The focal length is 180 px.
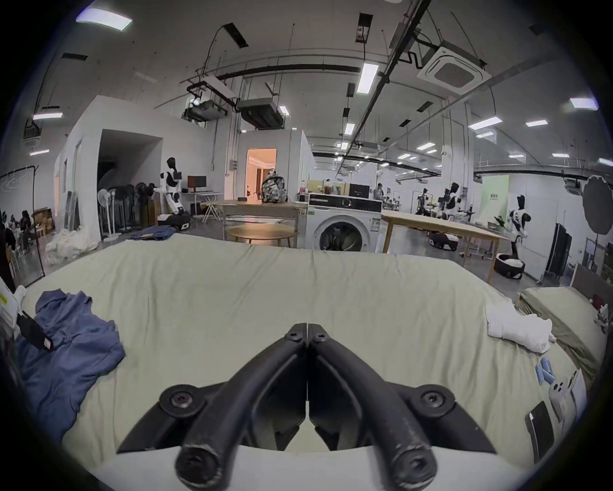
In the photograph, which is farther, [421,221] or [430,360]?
[421,221]

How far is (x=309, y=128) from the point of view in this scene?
7.721 metres

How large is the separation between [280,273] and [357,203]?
0.956 meters

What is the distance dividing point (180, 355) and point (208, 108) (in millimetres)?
6162

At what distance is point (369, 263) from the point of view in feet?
2.539

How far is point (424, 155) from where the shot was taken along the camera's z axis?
21.034ft

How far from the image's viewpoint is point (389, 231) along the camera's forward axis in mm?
1435

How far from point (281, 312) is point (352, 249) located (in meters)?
1.190

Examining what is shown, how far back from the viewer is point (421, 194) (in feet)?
20.602

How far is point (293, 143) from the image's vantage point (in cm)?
573.5

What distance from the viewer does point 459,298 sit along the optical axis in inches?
18.78

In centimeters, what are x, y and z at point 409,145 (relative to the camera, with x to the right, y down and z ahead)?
(474.0, -459.5, 667.4)

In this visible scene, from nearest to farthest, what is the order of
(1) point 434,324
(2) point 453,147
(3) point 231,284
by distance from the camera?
(1) point 434,324 → (3) point 231,284 → (2) point 453,147

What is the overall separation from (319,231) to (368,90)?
3987mm

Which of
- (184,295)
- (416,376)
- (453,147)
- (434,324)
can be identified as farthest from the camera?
(453,147)

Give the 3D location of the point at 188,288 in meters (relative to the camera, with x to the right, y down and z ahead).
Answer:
(-0.355, 0.128, 0.464)

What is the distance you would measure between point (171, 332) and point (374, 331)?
17.78 inches

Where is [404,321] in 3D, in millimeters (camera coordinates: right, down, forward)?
(249, 194, 395)

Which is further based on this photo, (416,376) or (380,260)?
(380,260)

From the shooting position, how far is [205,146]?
5.059 meters

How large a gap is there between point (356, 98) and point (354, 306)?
8589mm

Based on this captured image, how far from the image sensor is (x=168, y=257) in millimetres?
637
